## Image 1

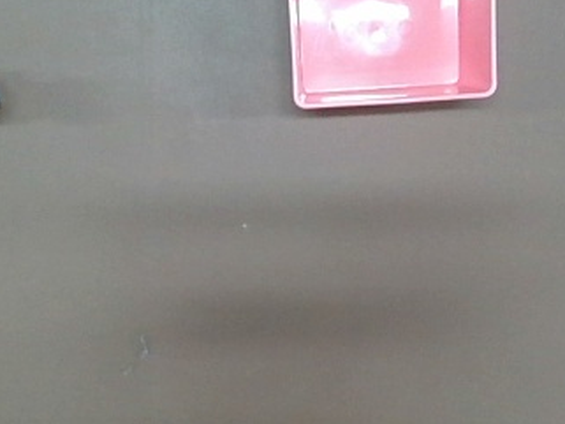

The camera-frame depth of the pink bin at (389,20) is fifty-four centimetres.
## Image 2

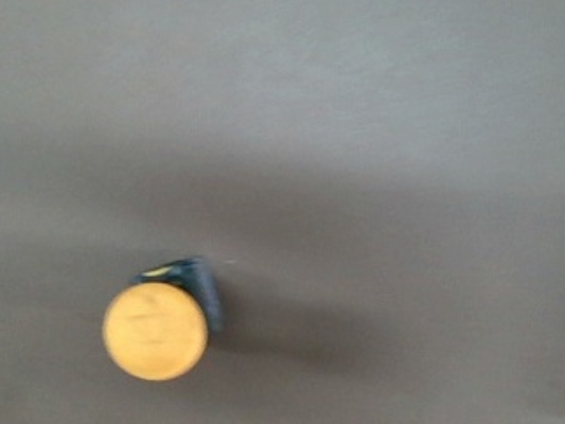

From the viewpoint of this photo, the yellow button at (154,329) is twenty-six centimetres away.
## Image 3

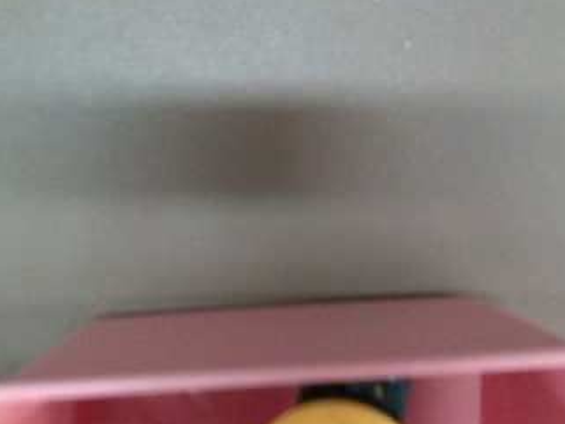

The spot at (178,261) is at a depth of twenty-one centimetres.
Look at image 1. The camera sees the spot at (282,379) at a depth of fifty-nine centimetres.
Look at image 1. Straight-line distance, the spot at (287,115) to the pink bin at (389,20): eleven centimetres.
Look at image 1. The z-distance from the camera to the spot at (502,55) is fifty-five centimetres.
